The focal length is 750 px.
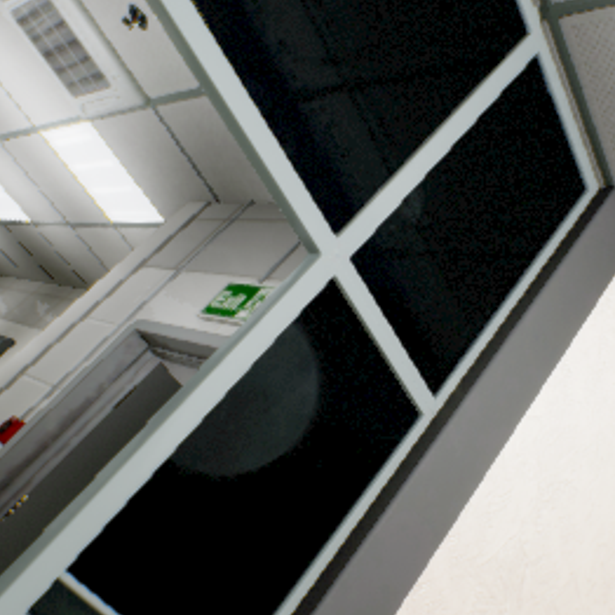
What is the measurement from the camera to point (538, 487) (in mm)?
2835

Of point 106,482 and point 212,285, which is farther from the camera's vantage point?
point 212,285

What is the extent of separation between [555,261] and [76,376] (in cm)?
271

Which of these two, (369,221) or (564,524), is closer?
(369,221)

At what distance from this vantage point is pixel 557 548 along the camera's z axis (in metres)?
2.96

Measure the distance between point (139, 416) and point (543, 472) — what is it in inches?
95.9

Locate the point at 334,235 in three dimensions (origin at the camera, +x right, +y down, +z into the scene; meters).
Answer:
(0.09, -0.20, 2.16)

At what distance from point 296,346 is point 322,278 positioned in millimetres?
207

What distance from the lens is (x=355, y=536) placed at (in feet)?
7.46

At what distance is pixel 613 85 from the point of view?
2637 millimetres

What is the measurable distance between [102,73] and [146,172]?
0.92 metres

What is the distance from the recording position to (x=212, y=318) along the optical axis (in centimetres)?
395

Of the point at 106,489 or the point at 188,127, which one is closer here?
the point at 106,489

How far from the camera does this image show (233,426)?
2038 mm

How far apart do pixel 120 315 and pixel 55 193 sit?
318cm

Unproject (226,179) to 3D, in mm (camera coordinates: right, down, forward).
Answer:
(-504, -833, 5039)

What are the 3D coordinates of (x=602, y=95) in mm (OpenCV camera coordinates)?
(1102, -786, 2697)

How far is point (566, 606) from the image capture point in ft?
9.98

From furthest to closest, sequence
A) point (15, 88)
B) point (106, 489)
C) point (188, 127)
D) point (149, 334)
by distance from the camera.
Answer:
point (15, 88) → point (188, 127) → point (149, 334) → point (106, 489)

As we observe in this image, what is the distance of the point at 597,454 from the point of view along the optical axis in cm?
309

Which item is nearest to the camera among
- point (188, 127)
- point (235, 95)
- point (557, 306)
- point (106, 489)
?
point (106, 489)

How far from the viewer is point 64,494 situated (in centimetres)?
419

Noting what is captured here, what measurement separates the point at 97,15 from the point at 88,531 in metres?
3.70
